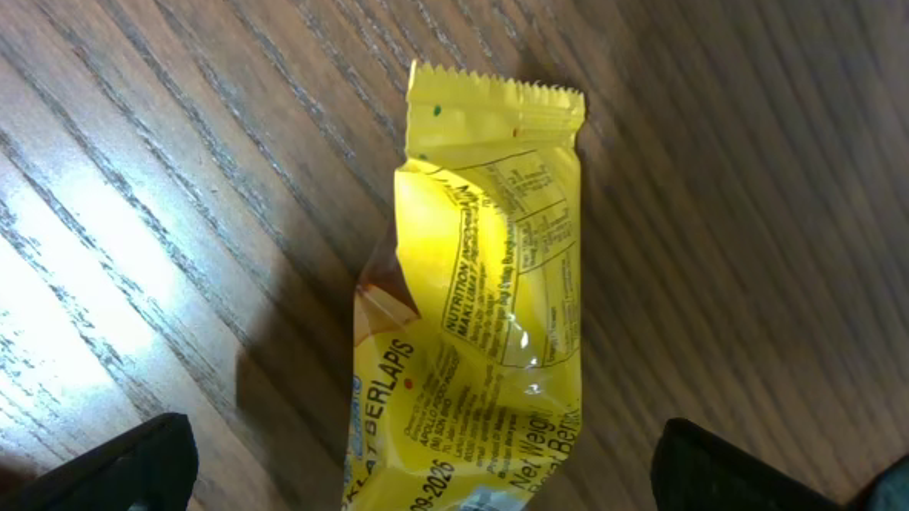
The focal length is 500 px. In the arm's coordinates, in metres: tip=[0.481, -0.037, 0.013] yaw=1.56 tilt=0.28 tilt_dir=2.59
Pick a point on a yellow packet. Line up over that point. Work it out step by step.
Yellow packet: pixel (467, 312)
Going straight down, the gripper lands at: (416, 442)
Offset right in the picture ≈ 0.008 m
Offset up in the picture ≈ 0.027 m
Picture right, in the arm's axes = (cos(yaw), sin(yaw)) = (cos(1.56), sin(1.56)) = (0.011, 1.000)
Picture up, in the arm's axes = (-sin(yaw), cos(yaw)) = (-1.000, 0.011)
Move = offset right × picture right + offset up × picture up = 0.008 × (0.011, 1.000) + 0.027 × (-1.000, 0.011) = (-0.027, 0.008) m
Target = tip + move = (0.481, -0.037) + (-0.027, 0.008) = (0.454, -0.029) m
Length of the move = √((-0.027)² + 0.008²) = 0.028 m
Lined up to begin with (within 0.02 m)? 0.028 ≥ 0.02, so no
